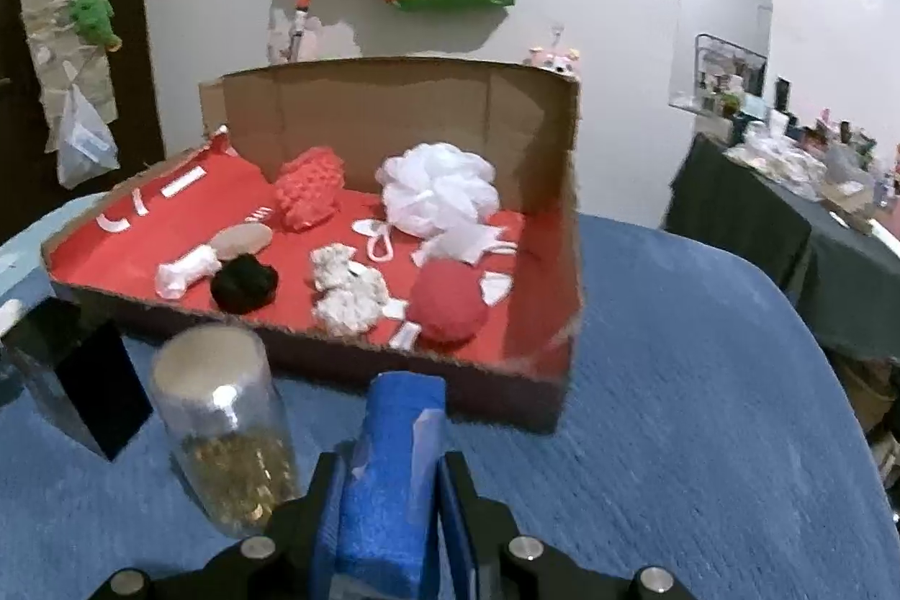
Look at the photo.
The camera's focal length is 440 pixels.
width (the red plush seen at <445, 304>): 4.4 cm
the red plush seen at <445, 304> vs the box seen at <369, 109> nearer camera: The red plush
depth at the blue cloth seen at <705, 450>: 18.0 cm
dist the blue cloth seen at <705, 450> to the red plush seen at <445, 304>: 16.1 cm
